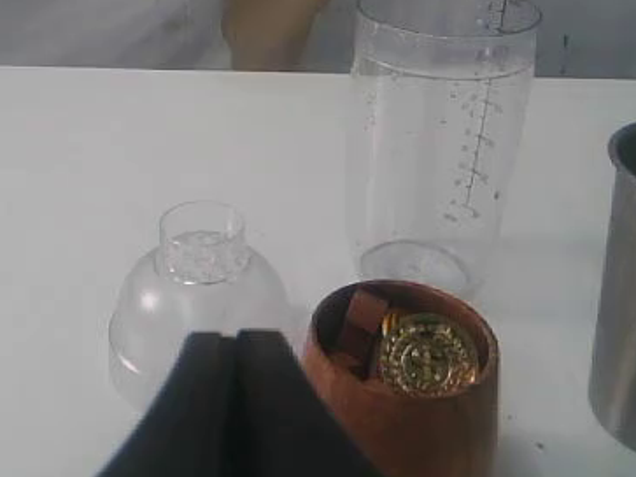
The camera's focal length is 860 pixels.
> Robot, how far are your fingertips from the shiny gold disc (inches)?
8.0 inches
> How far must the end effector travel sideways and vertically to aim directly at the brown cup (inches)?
2.7 inches right; 4.7 inches down
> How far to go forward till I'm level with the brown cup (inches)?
5.2 inches
